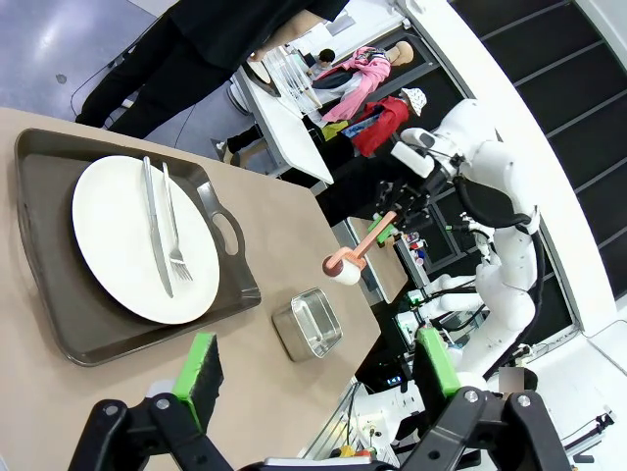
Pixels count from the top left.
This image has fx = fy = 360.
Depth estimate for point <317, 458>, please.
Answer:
~0.785 metres
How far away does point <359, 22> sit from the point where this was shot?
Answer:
~4.196 metres
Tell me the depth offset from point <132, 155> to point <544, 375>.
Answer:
~2.684 metres
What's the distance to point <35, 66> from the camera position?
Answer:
~1.248 metres
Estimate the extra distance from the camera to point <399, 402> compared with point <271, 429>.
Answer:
~0.512 metres
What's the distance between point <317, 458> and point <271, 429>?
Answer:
~0.395 metres
